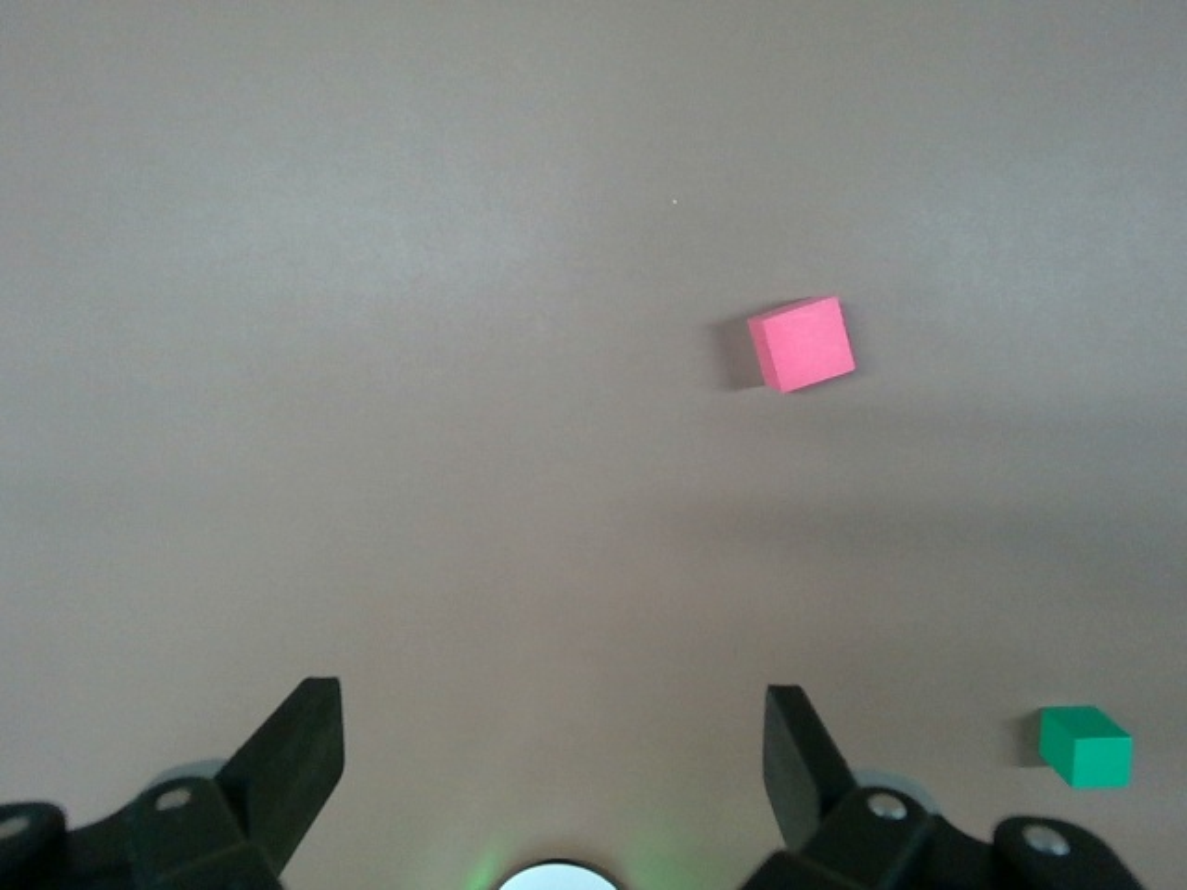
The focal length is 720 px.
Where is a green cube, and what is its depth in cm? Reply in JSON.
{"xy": [1085, 746], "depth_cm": 62.4}
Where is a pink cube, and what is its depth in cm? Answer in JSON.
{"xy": [802, 338], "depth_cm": 55.2}
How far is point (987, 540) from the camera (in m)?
0.64
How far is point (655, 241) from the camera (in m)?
0.60
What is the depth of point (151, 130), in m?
0.59
